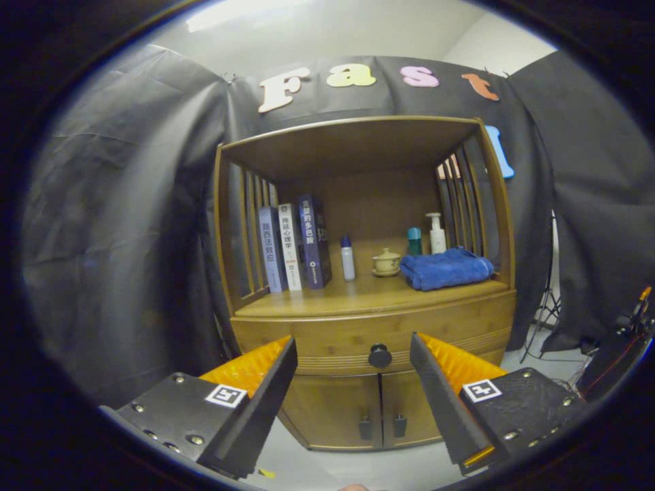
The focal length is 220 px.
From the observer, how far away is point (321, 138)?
42.7 centimetres

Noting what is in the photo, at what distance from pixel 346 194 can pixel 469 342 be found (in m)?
0.590

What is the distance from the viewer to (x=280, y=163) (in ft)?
1.751

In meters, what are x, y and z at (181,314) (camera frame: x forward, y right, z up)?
(0.631, -0.524, -0.267)

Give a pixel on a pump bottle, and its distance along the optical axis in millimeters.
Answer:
[437,232], 581 millimeters

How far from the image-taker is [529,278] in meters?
0.667

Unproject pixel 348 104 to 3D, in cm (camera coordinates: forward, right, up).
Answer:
(77.0, 6.9, 69.1)

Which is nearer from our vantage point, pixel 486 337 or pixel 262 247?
pixel 486 337

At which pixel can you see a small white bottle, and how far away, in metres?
(348, 260), 0.606 metres

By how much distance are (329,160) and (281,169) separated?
13.4 centimetres

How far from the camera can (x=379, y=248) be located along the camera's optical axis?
0.689 metres

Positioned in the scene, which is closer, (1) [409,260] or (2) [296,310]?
(2) [296,310]

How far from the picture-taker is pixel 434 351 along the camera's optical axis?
102 millimetres

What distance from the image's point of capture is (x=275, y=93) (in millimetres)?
832

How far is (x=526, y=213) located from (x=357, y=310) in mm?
893

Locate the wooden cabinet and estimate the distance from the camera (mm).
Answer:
[226, 224], 417 mm

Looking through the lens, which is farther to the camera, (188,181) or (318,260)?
(188,181)

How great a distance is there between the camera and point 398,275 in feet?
1.863

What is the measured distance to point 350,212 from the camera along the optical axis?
703 millimetres

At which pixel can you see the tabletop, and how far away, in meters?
(321,296), 0.464 meters

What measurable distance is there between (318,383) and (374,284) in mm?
291

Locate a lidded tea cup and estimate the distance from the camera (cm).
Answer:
(385, 262), 58.4 cm

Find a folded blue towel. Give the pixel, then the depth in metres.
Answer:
[446,268], 0.387 metres
